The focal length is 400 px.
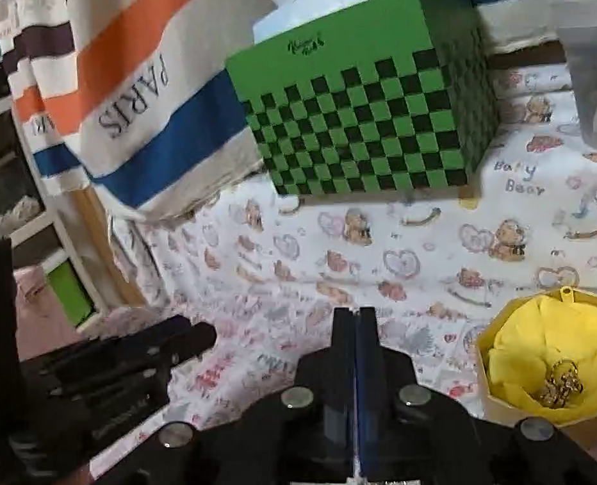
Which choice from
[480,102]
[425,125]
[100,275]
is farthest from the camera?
[100,275]

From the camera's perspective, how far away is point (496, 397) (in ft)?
0.677

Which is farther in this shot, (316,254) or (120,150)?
(120,150)

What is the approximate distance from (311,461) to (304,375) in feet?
0.086

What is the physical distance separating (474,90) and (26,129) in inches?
36.04

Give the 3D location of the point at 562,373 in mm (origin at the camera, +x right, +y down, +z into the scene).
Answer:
(172, 92, 209)

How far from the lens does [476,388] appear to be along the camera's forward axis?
0.833ft

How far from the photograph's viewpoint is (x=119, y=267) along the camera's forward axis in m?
0.777

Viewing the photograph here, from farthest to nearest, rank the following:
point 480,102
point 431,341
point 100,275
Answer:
point 100,275, point 431,341, point 480,102

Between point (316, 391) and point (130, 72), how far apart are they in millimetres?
425

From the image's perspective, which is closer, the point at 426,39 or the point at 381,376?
the point at 381,376

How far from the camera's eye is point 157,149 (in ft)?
1.426

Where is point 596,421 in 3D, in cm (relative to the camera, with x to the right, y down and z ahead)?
(16.0, 10.5, 15.5)

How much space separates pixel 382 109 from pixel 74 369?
0.840 feet

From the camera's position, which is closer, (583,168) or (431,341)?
(583,168)

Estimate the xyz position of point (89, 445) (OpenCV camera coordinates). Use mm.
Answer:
(-93, 88, 136)

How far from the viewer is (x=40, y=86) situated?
483 mm

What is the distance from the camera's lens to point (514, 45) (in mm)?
263

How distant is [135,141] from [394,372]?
43.6 centimetres

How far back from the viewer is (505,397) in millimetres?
199

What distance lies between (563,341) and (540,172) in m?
0.122

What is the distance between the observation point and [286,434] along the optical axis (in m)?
0.074

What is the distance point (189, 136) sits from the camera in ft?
1.320
